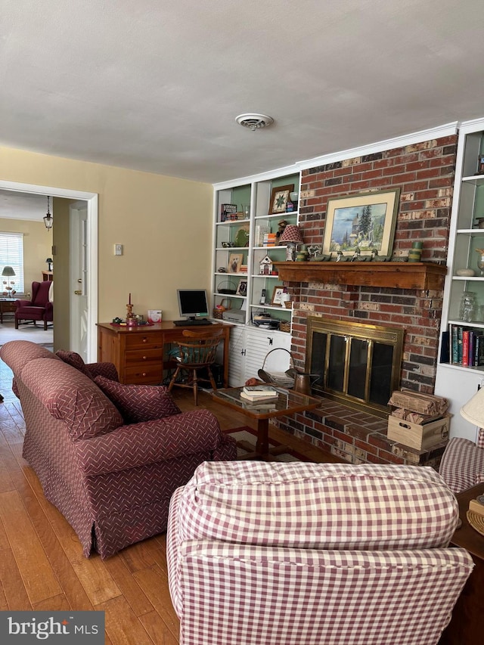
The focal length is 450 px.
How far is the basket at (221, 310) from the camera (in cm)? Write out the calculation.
Edge pixels: (222, 298), (222, 319)
Real span ≈ 25.6 cm
Span in the image = 319 - 298 = 21 px
Distance from the camera = focal length × real span / span in the image = 450 × 25.6 / 21 = 548.6 cm
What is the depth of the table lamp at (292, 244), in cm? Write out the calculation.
Edge pixels: (300, 230), (286, 260)
Real span ≈ 30.2 cm
Span in the image = √((300 - 286)² + (260 - 230)²) = 33 px
Distance from the camera = focal length × real span / span in the image = 450 × 30.2 / 33 = 411.8 cm
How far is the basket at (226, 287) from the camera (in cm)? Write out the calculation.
Edge pixels: (217, 286), (237, 286)
Real span ≈ 24.9 cm
Span in the image = 237 - 217 = 20 px
Distance from the camera = focal length × real span / span in the image = 450 × 24.9 / 20 = 560.2 cm
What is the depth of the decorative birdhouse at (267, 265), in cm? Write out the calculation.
Edge pixels: (267, 255), (267, 275)
Real span ≈ 21.8 cm
Span in the image = 275 - 255 = 20 px
Distance from the camera = focal length × real span / span in the image = 450 × 21.8 / 20 = 490.5 cm
